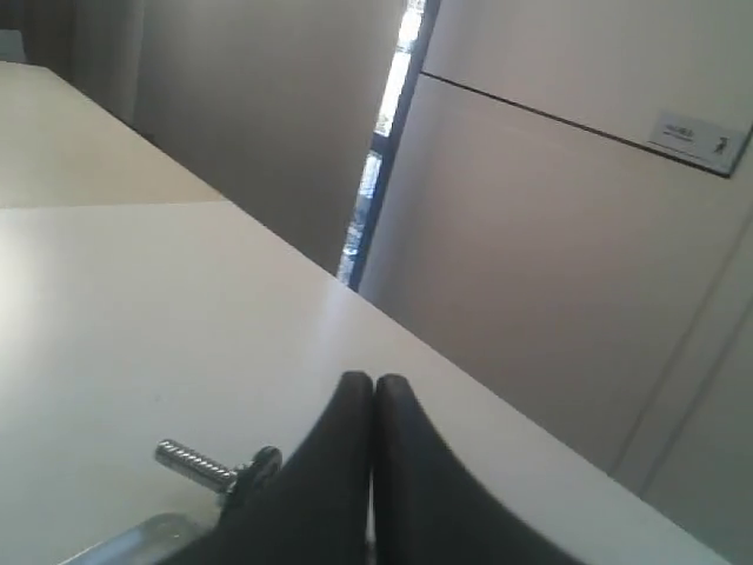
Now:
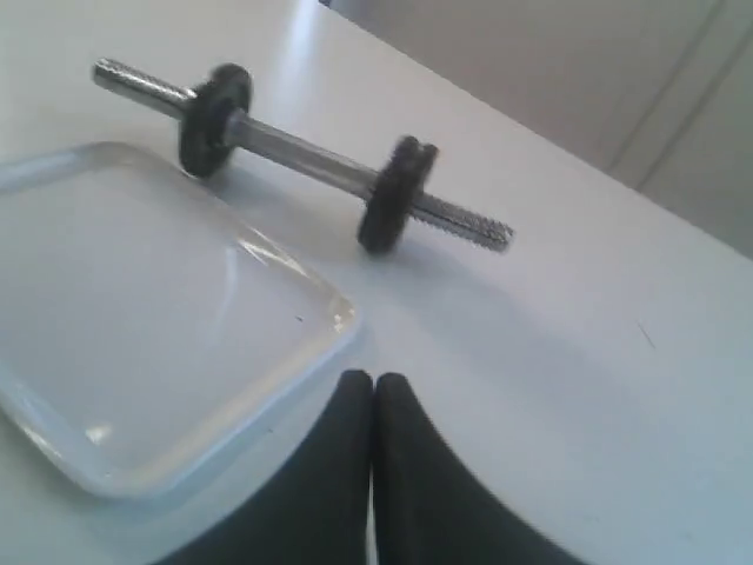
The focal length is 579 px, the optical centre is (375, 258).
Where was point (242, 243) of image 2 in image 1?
out of view
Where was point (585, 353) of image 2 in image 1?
out of view
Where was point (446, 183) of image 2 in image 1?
hidden
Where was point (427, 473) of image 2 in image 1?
on the gripper
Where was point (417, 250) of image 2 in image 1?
out of view
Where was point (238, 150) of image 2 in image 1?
hidden
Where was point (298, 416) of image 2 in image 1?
out of view
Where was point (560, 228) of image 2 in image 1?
out of view
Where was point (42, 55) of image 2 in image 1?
[136, 407]
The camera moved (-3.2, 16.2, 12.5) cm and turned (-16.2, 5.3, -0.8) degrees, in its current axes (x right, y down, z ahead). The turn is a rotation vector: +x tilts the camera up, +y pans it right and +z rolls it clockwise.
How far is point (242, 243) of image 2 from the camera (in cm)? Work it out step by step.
Same point in image 1: out of view, so can't triangulate
Depth ≈ 39.7 cm
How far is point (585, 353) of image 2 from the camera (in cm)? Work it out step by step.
Same point in image 1: out of view, so can't triangulate
Depth ≈ 39.5 cm
